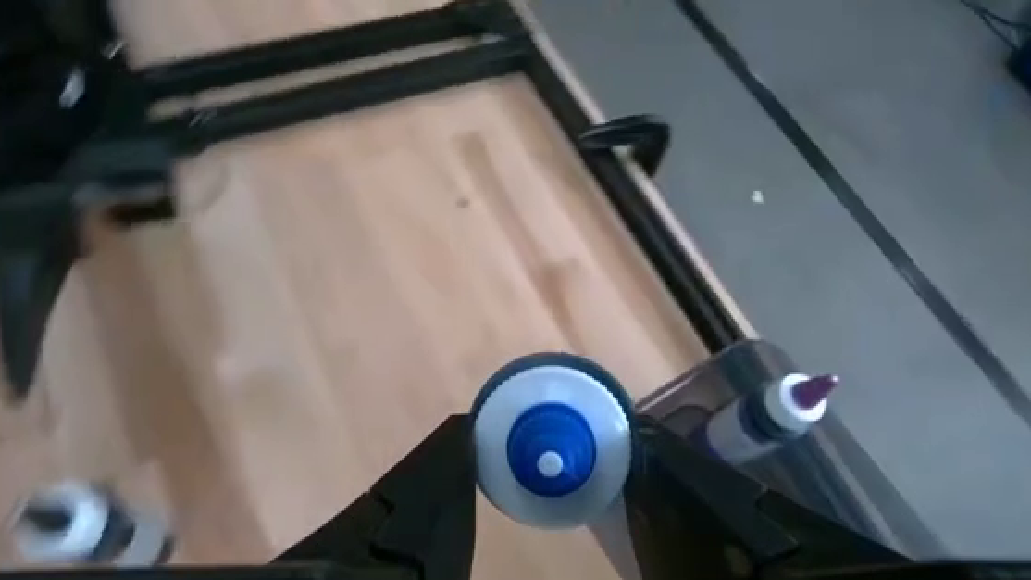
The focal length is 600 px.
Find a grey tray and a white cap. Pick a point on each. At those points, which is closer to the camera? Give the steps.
Grey tray: pixel (861, 486), depth ~ 39.8 cm
White cap: pixel (506, 412), depth ~ 9.8 cm
Compare the depths: 9.8 < 39.8
Closer: white cap
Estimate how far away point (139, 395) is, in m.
0.360
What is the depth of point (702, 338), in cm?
43.6
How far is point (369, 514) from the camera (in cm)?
6.8
